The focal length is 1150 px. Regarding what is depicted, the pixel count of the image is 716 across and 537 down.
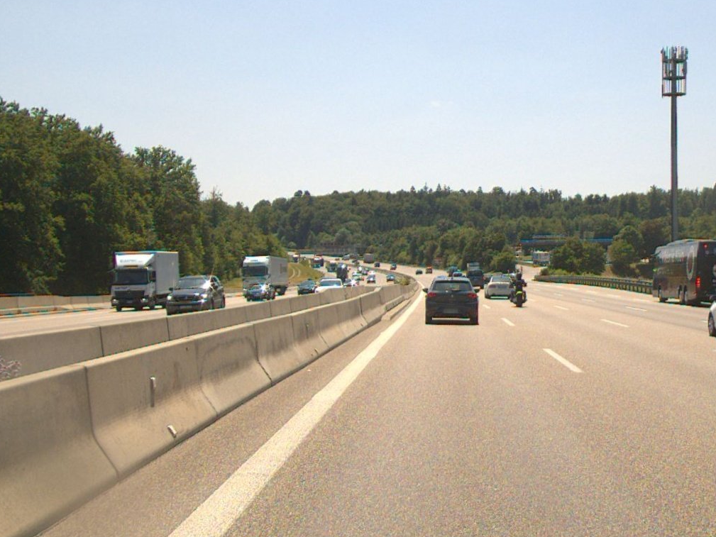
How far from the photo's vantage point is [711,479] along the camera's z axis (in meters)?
8.37

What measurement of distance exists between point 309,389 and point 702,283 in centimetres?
4851

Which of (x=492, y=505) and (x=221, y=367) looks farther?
(x=221, y=367)

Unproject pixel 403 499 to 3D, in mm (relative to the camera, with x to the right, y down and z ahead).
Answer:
(309, 1491, 7787)

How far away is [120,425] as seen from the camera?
29.4ft

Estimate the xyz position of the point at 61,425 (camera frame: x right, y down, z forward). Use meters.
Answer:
(-1.92, 0.98, 7.69)

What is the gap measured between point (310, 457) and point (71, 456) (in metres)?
2.37

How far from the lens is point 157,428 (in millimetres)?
9732

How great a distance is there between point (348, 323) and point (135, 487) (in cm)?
1948

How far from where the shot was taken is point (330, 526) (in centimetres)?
702

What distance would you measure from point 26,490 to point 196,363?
4892 millimetres

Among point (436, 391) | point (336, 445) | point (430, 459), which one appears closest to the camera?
point (430, 459)

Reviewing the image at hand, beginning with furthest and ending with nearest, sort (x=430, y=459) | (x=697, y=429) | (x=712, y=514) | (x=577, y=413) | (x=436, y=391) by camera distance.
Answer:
(x=436, y=391) → (x=577, y=413) → (x=697, y=429) → (x=430, y=459) → (x=712, y=514)

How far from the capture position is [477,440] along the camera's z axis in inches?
411

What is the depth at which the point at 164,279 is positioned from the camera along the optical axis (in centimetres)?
7299

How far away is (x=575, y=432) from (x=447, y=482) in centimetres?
308

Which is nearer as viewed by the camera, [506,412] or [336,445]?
[336,445]

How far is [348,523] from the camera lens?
7.08 m

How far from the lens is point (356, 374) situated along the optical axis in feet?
56.4

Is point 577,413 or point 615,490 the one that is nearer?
point 615,490

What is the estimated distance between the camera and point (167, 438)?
32.0 ft

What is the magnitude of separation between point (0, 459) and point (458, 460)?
4020 mm

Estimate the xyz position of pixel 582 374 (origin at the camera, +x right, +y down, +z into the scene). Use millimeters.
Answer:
(3467, 1562, 17449)
